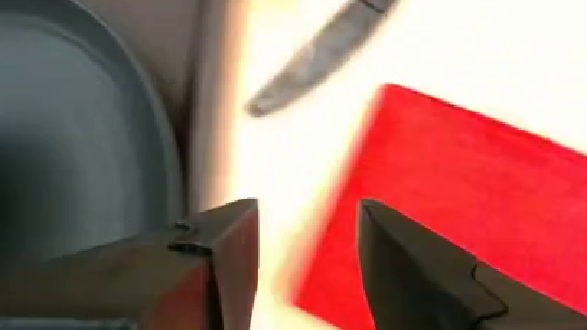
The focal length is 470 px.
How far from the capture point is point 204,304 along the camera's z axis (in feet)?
0.23

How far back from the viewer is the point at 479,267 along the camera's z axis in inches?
2.96

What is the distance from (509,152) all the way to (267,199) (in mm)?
117

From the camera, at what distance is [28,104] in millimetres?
246

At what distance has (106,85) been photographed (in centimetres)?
24.4

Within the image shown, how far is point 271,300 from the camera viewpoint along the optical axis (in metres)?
0.23

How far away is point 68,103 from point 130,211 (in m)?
0.07

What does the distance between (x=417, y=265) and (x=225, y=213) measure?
0.04 metres

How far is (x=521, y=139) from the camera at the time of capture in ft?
0.76

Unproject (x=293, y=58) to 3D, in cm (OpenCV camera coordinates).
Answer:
(0.0, -5.6, 24.6)

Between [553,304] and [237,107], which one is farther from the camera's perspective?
[237,107]

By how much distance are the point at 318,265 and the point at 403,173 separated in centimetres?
6.0

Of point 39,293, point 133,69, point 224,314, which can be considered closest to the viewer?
point 39,293

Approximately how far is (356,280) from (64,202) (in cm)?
15.2

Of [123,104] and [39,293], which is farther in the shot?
[123,104]

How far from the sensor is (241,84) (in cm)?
24.5

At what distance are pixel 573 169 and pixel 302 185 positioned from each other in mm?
124

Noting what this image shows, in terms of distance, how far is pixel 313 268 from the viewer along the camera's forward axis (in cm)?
22.7

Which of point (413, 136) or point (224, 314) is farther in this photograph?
point (413, 136)

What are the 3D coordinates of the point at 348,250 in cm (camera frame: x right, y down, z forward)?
(2.5, 4.0, 22.6)

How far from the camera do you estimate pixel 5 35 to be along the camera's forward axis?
0.810 feet

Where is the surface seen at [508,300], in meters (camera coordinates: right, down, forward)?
(0.028, 0.018, 0.065)

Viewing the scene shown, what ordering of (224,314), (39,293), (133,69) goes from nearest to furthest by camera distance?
(39,293) → (224,314) → (133,69)
